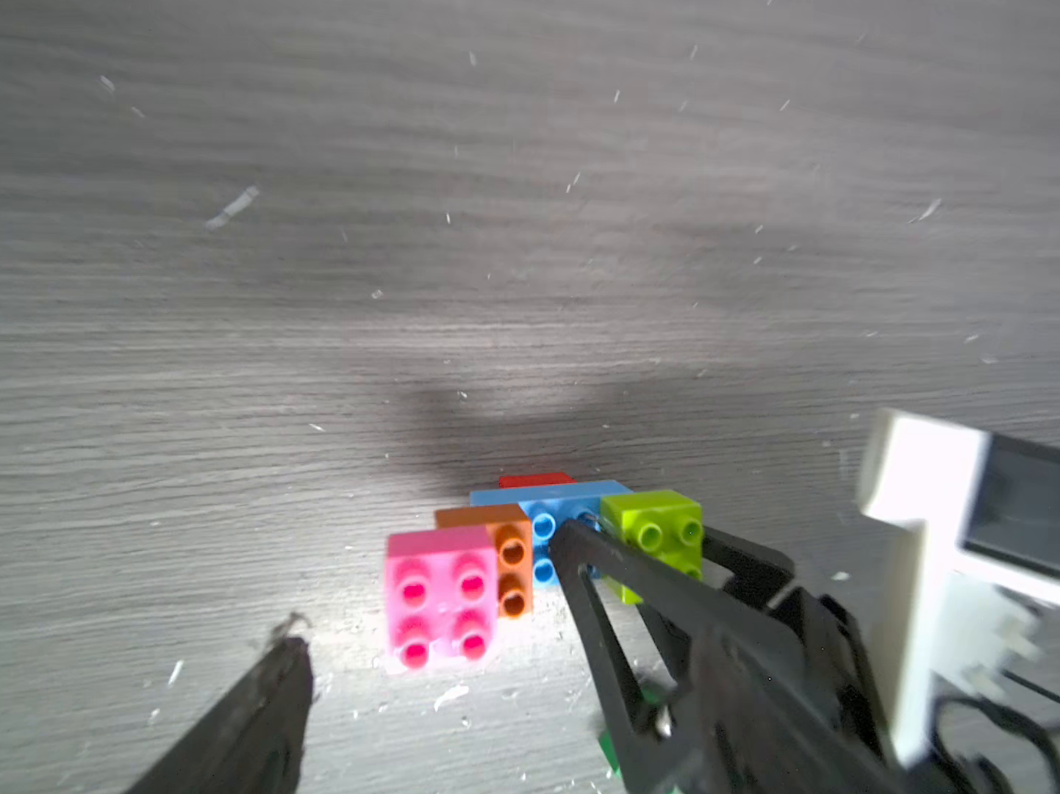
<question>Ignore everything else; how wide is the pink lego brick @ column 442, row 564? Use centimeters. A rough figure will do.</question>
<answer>3 centimeters</answer>
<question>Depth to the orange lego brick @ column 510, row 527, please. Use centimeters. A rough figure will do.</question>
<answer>16 centimeters</answer>
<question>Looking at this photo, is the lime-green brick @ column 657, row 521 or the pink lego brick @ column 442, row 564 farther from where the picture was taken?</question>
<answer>the lime-green brick</answer>
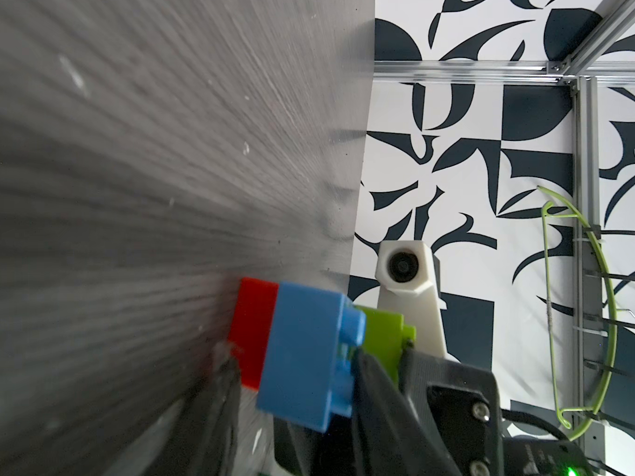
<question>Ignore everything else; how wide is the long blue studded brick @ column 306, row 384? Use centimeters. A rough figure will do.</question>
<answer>2 centimeters</answer>
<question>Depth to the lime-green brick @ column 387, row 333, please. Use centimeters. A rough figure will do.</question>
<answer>13 centimeters</answer>
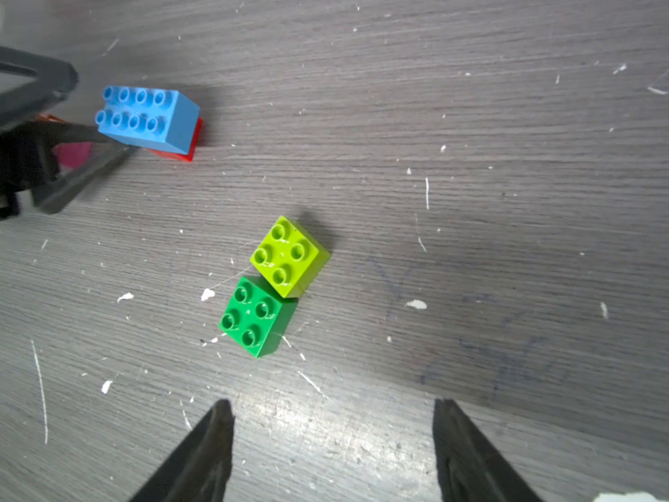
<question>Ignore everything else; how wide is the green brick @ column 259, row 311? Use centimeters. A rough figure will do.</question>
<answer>4 centimeters</answer>
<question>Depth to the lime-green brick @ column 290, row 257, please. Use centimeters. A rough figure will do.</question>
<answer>17 centimeters</answer>
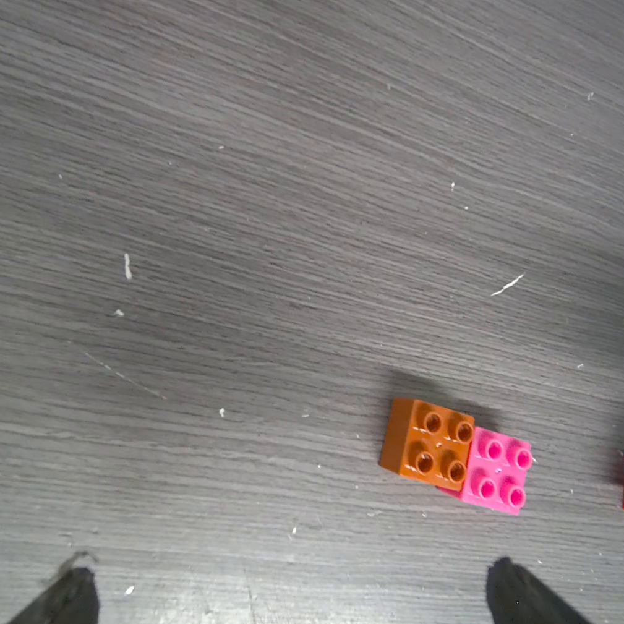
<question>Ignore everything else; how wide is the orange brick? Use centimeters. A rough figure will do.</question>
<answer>4 centimeters</answer>
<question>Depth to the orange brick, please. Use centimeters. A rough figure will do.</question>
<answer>18 centimeters</answer>
